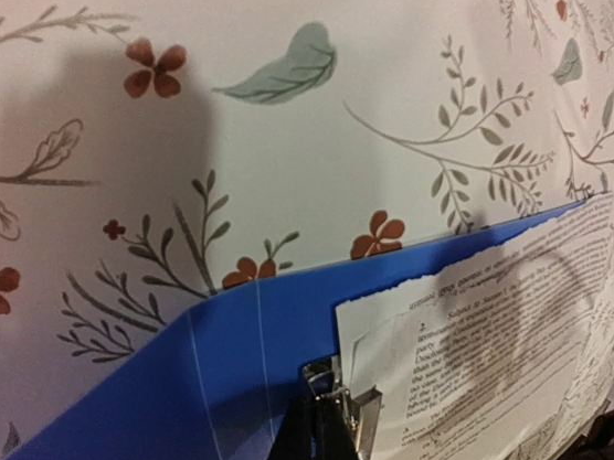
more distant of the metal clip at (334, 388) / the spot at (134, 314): The metal clip at (334, 388).
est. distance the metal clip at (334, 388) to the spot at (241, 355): 0.03 m.
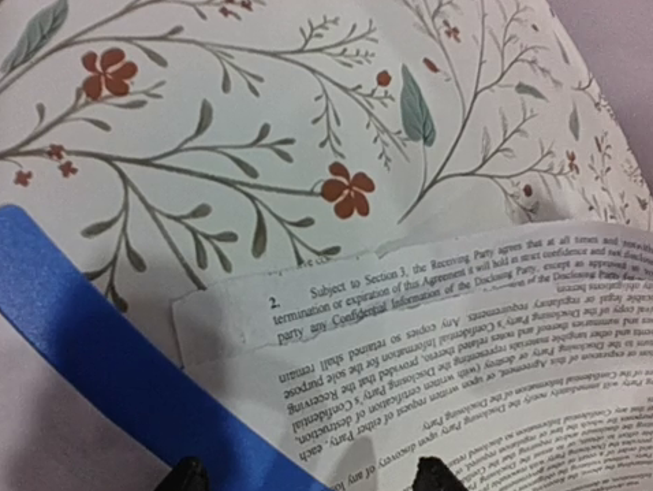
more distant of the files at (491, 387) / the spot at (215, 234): The files at (491, 387).
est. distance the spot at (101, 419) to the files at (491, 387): 0.12 m.
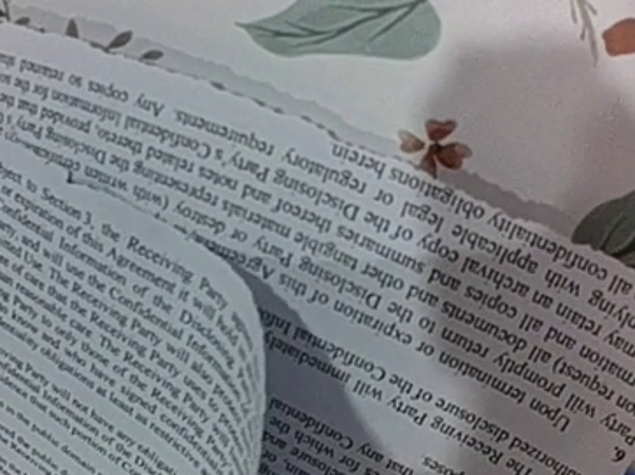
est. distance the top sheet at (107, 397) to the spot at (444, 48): 0.11 m.
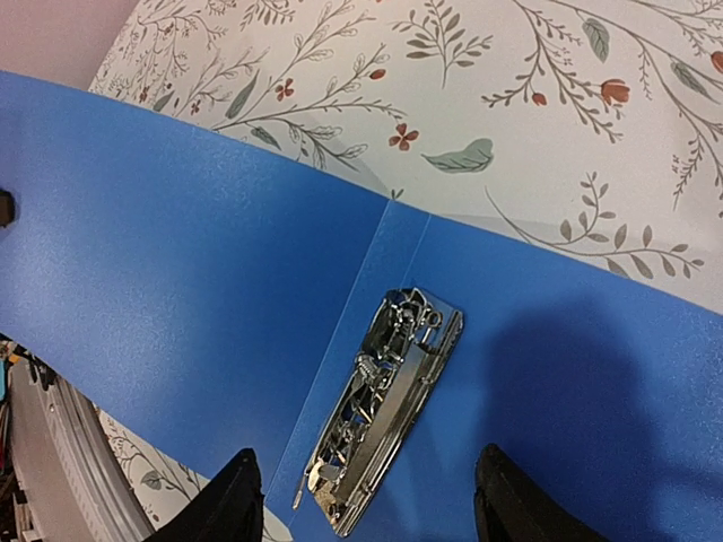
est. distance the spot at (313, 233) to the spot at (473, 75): 0.09 m.
